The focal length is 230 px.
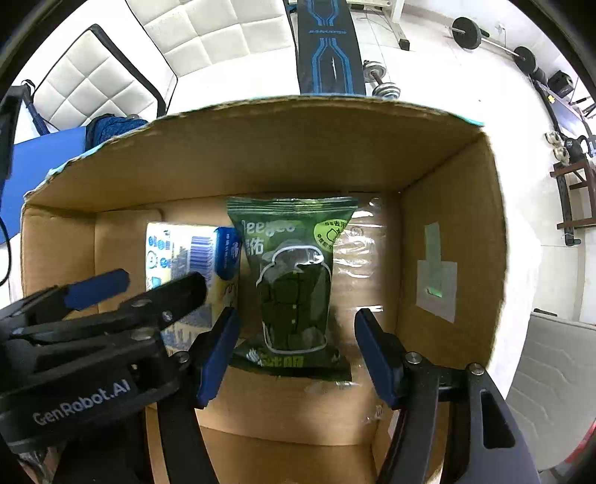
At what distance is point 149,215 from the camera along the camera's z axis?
177mm

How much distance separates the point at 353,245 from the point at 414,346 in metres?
0.083

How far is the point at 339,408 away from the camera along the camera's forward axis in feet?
0.527

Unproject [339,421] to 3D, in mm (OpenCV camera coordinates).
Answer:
(38, 152, 161)

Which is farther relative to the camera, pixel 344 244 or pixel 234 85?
pixel 234 85

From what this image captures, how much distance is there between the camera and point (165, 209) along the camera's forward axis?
0.178m

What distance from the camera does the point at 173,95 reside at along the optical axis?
50.9 centimetres

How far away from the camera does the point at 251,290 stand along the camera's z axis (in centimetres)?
16.6

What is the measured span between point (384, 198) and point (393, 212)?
0.041ft

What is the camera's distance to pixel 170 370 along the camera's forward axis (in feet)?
0.202

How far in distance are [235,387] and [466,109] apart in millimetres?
1437

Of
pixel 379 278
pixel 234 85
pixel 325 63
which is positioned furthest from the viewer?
pixel 325 63

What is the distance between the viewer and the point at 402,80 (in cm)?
82.0

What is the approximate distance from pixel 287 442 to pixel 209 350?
6.77 inches

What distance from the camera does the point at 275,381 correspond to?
0.166 metres

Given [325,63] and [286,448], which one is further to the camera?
[325,63]

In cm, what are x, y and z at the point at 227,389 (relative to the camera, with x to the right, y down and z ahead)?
(-6.1, 12.4, 17.1)
